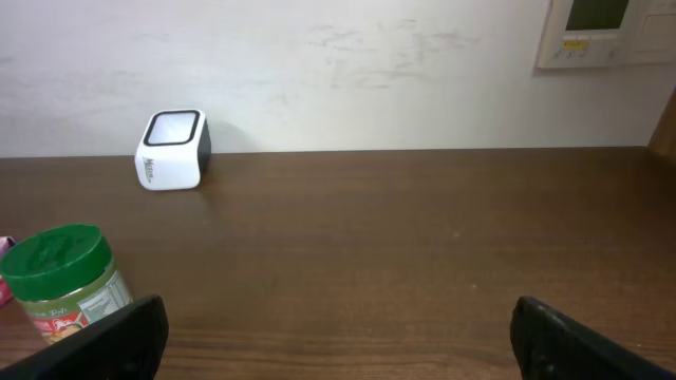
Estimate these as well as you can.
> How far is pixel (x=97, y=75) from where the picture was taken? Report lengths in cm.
It's roughly 57.0cm from the lens.
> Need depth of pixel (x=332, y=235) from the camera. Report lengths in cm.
Close to 40.6cm.
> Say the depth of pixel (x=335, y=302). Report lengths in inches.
Roughly 12.5in.
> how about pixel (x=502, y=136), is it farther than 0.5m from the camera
yes
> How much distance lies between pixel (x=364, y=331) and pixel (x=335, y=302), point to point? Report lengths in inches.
About 1.6in, straight-line.
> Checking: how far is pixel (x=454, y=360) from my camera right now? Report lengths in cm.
Maybe 26.3cm.
